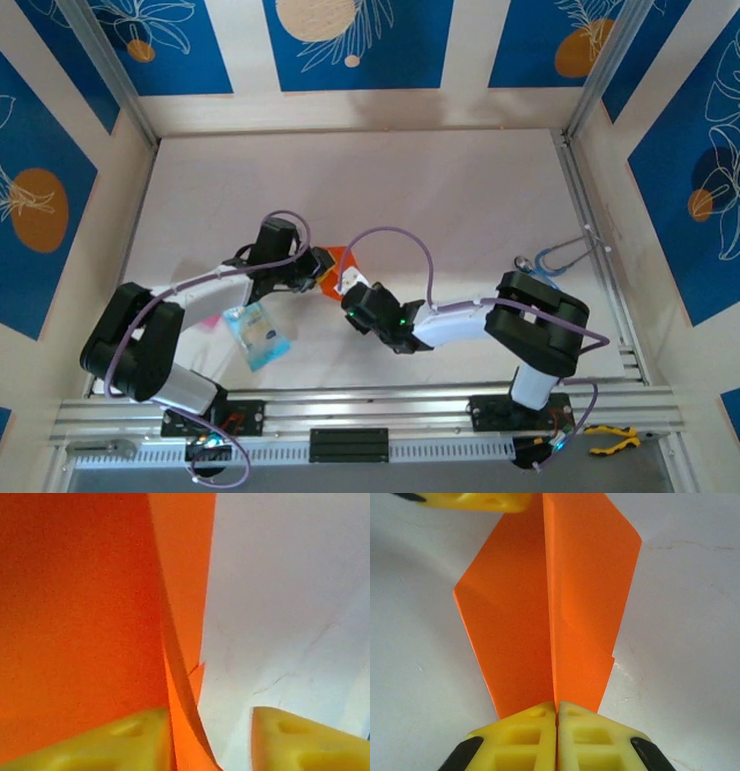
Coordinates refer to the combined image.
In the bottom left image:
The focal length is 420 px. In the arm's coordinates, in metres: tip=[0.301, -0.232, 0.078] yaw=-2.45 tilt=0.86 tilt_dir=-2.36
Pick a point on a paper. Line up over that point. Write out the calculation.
Paper: at (44, 552)
Spot straight below the gripper: (66, 640)
Gap right in the image ≈ -0.002 m
Gap up in the image ≈ 0.030 m
Image right, in the arm's axes = (cos(yaw), sin(yaw)) = (cos(-2.45), sin(-2.45)) = (-0.770, -0.638)
Image up, in the arm's axes = (-sin(yaw), cos(yaw)) = (0.638, -0.770)
Move = gap right * image right + gap up * image up = -0.002 * (-0.770, -0.638) + 0.030 * (0.638, -0.770) = (0.021, -0.022) m
New position = tip + move = (0.301, -0.232) + (0.021, -0.022) = (0.322, -0.254) m
Distance to move = sqrt(0.021^2 + (-0.022)^2) = 0.030 m
Lined up already (within 0.02 m)? 0.030 >= 0.02, so no
